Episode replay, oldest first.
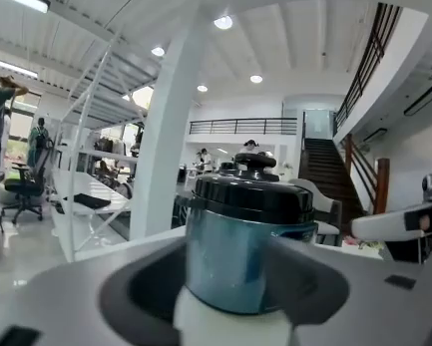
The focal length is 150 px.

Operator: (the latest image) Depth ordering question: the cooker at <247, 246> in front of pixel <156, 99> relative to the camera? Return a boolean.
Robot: True
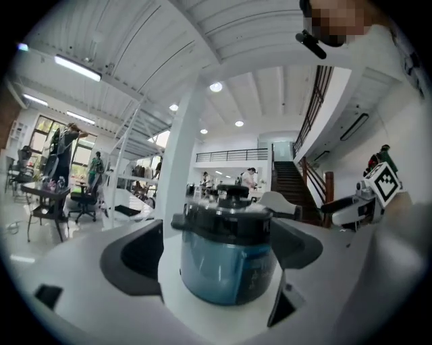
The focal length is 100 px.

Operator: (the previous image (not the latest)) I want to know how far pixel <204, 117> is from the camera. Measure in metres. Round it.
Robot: 7.6
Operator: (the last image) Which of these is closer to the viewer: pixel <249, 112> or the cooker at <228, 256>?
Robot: cooker at <228, 256>
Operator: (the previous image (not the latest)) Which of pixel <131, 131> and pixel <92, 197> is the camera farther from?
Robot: pixel <131, 131>
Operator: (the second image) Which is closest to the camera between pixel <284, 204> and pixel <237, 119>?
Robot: pixel <284, 204>
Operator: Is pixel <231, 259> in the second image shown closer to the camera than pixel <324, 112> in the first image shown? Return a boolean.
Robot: True
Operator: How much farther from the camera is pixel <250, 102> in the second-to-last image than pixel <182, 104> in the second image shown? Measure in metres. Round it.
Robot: 5.5
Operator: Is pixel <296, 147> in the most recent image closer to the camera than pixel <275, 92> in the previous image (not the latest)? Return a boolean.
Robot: True
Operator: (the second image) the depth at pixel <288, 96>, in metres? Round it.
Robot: 4.2
